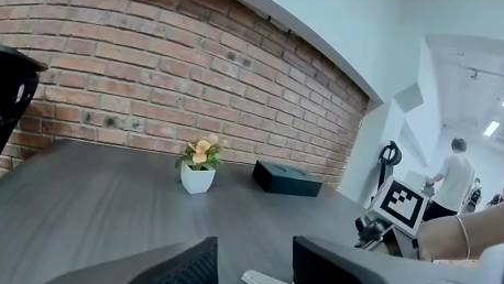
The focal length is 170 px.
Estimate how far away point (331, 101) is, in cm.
95.0
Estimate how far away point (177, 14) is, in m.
0.450
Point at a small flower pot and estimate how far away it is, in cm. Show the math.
Pixel: (196, 181)
Edge pixels: (181, 177), (211, 182)
Apparent size = √((211 - 181)² + (182 - 177)²) = 30 px
Physical size ≈ 7.5 cm
Depth = focal length · physical size / apparent size = 170 · 7.5 / 30 = 42.5 cm
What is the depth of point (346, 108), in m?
1.039
